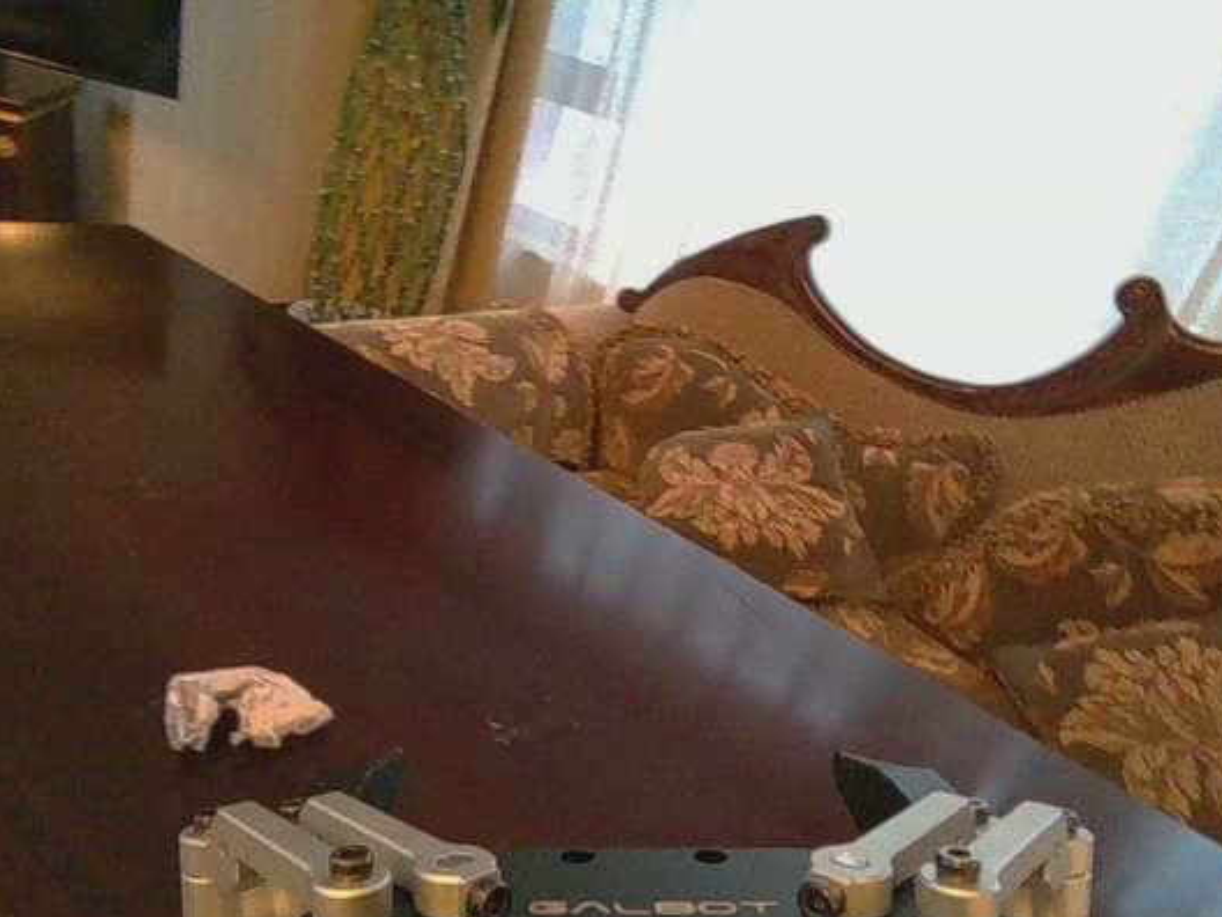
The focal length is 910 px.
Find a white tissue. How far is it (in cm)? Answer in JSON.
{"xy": [271, 705], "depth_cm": 31.6}
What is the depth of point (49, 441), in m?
0.452
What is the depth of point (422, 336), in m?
1.420
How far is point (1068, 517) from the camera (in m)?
1.286
